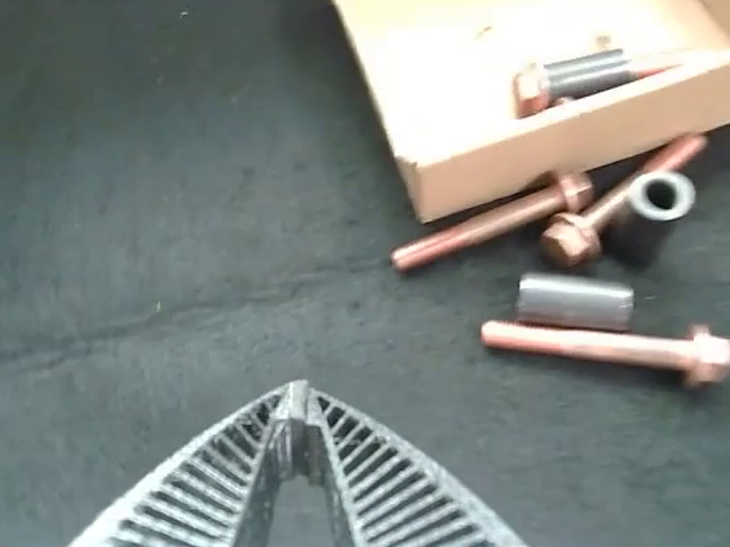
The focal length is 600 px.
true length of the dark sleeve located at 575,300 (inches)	1.4
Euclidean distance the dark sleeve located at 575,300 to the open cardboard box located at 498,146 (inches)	2.2
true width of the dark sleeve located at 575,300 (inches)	0.7
